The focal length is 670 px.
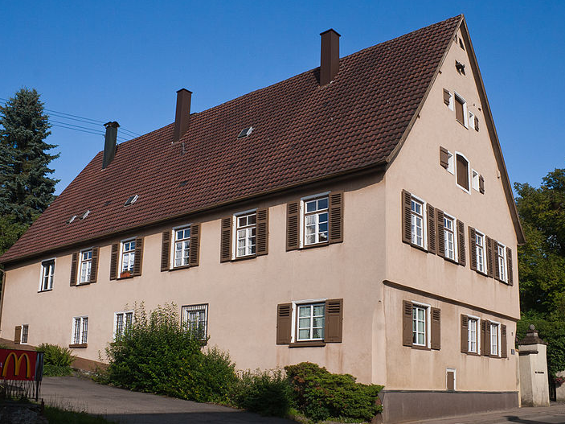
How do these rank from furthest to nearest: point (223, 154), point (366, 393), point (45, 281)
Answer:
point (45, 281) > point (223, 154) > point (366, 393)

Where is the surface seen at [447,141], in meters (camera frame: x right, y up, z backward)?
(5.55, 2.38, -22.51)

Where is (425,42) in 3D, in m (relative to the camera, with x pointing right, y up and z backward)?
(4.89, 5.80, -22.81)

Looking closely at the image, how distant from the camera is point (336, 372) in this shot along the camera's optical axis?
18.1 m

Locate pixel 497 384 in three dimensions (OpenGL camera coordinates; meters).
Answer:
(7.88, -6.29, -24.57)

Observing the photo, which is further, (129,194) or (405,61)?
(129,194)

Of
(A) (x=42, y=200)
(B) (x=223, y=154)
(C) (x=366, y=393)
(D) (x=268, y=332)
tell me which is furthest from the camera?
(A) (x=42, y=200)

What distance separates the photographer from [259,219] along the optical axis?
21.1 metres

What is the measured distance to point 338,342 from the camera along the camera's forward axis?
18.1 m

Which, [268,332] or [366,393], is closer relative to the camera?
[366,393]

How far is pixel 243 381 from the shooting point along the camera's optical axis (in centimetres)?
1890

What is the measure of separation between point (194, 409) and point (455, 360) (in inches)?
339

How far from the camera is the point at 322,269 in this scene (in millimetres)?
19014

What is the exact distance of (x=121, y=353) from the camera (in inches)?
869

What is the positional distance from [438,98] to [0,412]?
1642 centimetres

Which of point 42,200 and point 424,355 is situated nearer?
point 424,355

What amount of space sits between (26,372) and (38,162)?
36.4 m

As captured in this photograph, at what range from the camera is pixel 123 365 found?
21.7 meters

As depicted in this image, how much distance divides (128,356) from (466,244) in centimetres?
1193

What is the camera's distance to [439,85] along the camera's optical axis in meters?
22.3

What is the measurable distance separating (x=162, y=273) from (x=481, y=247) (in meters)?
11.6

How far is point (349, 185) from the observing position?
19056 mm

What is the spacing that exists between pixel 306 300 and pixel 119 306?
9332 mm
